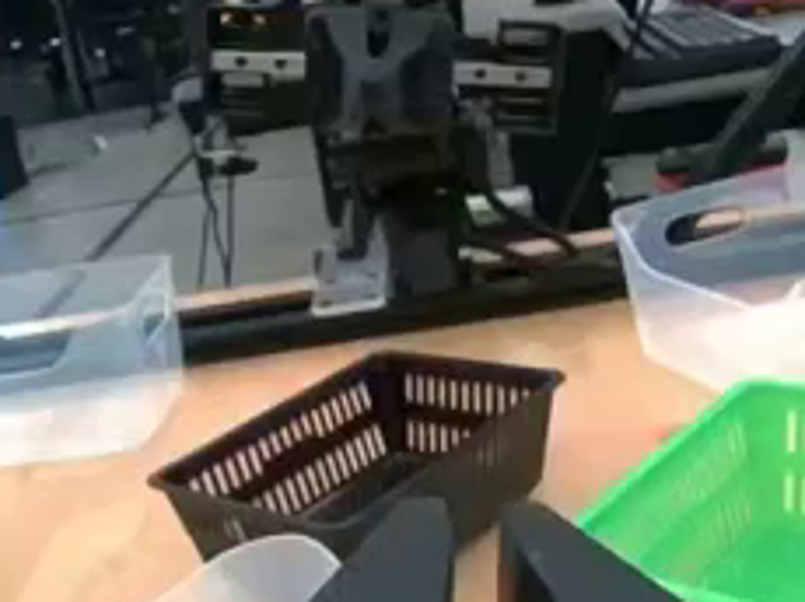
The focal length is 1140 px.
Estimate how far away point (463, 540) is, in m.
0.481
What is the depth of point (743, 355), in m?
0.559
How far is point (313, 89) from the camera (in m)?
0.572
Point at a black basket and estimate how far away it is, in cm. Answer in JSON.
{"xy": [418, 425], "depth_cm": 56.4}
